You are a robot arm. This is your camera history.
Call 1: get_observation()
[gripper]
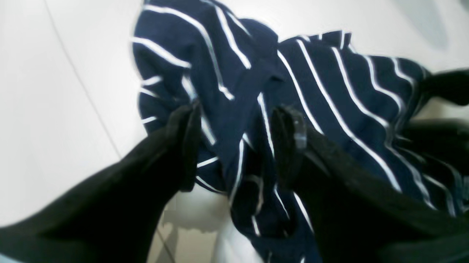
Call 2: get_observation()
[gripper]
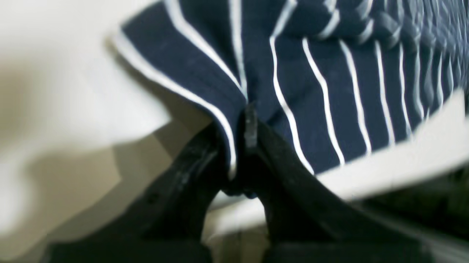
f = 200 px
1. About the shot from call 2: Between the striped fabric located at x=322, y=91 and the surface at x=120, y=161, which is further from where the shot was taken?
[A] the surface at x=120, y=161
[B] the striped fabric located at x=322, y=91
[B] the striped fabric located at x=322, y=91
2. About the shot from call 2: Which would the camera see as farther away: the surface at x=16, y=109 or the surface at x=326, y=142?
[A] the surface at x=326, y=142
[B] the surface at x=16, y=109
[A] the surface at x=326, y=142
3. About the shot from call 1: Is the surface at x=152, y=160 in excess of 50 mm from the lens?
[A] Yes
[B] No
[A] Yes
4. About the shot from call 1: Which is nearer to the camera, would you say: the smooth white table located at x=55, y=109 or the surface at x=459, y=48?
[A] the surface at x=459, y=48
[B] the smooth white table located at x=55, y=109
[B] the smooth white table located at x=55, y=109
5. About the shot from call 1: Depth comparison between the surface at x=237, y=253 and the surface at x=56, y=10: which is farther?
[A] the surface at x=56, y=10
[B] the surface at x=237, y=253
[A] the surface at x=56, y=10
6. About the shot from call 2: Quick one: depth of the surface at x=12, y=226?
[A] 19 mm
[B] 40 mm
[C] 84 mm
[C] 84 mm
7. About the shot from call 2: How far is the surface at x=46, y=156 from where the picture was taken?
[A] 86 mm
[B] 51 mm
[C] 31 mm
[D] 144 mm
[A] 86 mm
